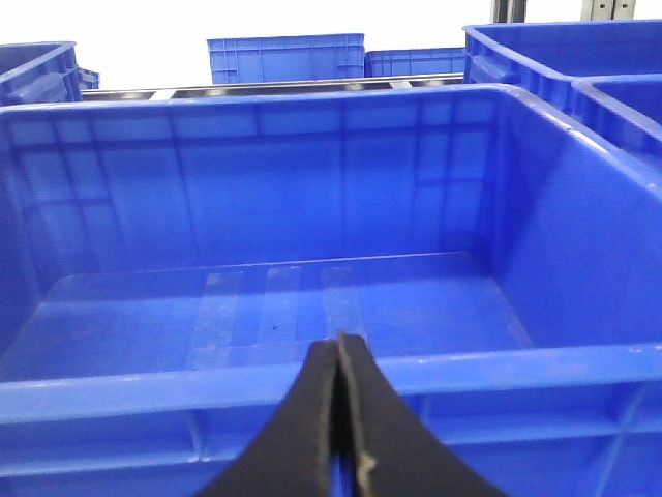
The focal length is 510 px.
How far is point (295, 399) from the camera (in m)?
0.09
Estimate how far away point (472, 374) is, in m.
0.14
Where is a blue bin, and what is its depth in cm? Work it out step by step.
Location: (321, 56)
Opposite edges: (210, 61), (364, 55)
Apparent size = √((364 − 210)² + (61 − 55)²) = 154 px
Physical size ≈ 33.2 cm
Depth = focal length × physical size / apparent size = 510 × 33.2 / 154 = 109.9 cm
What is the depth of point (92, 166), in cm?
41.4
